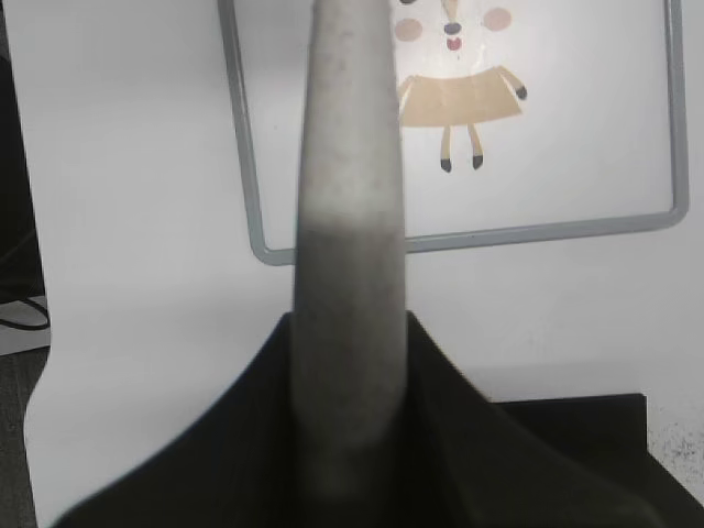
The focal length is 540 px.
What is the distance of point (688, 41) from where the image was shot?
263 millimetres

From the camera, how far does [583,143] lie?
26.9cm

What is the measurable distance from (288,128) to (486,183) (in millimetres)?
104

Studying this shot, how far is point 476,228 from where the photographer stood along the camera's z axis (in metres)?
0.277

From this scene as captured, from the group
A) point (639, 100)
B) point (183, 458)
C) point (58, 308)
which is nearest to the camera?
point (183, 458)

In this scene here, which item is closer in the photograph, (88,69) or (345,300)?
(345,300)

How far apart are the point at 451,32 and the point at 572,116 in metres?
0.072

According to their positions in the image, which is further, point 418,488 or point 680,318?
point 680,318

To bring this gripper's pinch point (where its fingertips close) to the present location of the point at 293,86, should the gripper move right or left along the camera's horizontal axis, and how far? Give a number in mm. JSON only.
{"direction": "left", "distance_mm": 30}

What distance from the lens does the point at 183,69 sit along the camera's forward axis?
27.8 cm

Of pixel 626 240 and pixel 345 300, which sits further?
pixel 626 240

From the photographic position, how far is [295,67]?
27.1 centimetres

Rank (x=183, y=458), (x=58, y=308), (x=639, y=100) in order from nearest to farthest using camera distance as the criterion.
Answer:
(x=183, y=458) → (x=639, y=100) → (x=58, y=308)

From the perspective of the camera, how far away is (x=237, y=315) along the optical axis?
0.967 ft

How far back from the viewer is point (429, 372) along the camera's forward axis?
9.1 centimetres

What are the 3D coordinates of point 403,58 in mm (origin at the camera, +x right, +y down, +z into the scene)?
(24, -91, 267)

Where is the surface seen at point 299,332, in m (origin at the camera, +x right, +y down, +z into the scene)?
(-0.009, 0.014, 0.088)

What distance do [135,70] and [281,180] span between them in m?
0.093

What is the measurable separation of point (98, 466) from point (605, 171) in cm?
31.8

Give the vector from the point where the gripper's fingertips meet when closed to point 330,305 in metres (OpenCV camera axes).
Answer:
(-0.003, -0.016, -0.038)

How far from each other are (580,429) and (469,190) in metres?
0.142

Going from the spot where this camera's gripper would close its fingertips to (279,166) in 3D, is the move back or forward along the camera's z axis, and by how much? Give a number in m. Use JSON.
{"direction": "forward", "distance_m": 0.157}

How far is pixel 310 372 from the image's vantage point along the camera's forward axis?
0.085 metres

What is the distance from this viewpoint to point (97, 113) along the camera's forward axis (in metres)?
0.283

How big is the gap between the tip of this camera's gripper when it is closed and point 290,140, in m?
0.177

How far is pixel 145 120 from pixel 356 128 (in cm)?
23.0

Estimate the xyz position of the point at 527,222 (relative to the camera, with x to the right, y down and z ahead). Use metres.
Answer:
(0.088, -0.011, 0.276)
